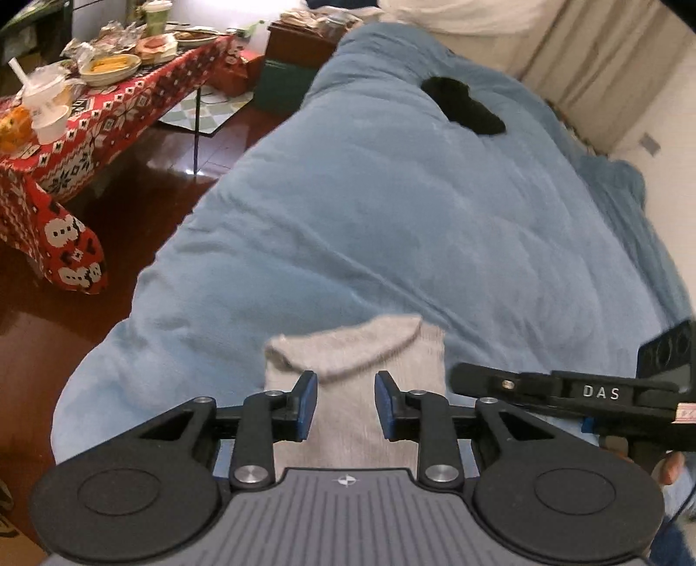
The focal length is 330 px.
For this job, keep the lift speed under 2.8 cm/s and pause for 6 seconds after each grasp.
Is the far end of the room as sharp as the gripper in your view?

No, the far end looks softer.

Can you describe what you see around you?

A large bed with a blue cover fills most of the view, with a dark item lying toward its far end and a light beige cloth near my gripper. To the left, a table with a patterned red cloth holds food and cups above a shiny reddish-brown floor. Pale curtains hang at the upper right, and part of another black device marked DAS is visible at the right.

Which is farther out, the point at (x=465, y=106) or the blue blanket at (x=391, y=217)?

The point at (x=465, y=106)

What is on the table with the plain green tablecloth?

The tablecloth is red and patterned; food and cups are on it.

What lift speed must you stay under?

2.8 cm/s

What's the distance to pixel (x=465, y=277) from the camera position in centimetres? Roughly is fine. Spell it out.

Forty-one centimetres

